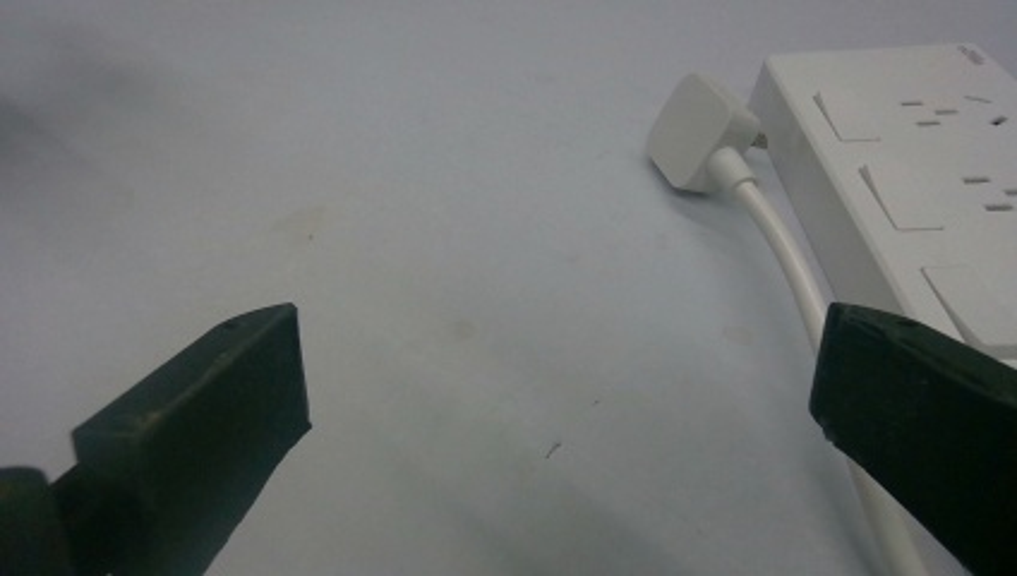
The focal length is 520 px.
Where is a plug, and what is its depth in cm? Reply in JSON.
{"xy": [694, 130], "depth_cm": 19.4}
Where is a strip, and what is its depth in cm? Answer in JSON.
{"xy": [929, 169], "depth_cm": 17.2}
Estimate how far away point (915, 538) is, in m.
0.114
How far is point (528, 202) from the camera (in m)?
0.211
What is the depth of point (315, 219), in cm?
21.4
